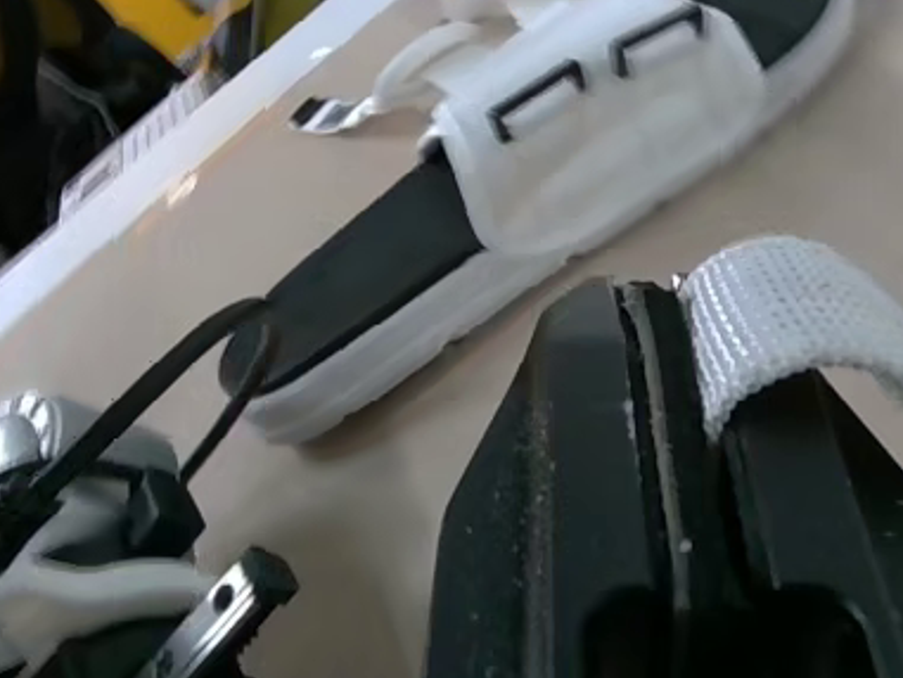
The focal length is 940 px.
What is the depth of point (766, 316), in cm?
7.2
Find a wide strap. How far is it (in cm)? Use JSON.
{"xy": [619, 98], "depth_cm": 25.8}
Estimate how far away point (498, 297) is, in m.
0.285
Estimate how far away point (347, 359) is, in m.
0.284
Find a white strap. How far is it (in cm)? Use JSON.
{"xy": [783, 306], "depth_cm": 7.2}
